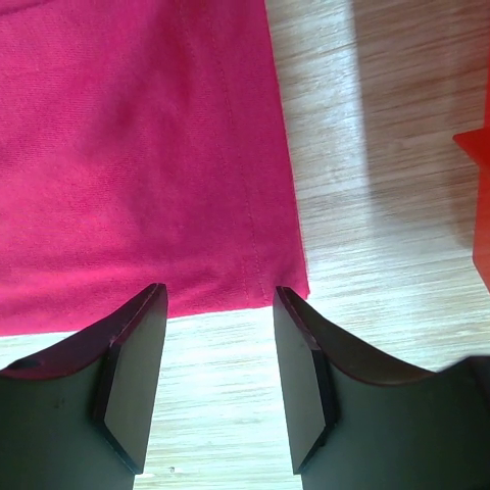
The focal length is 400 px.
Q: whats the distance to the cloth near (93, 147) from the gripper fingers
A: ~2.7in
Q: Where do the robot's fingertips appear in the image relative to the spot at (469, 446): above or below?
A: above
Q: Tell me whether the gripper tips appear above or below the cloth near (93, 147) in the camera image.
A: below
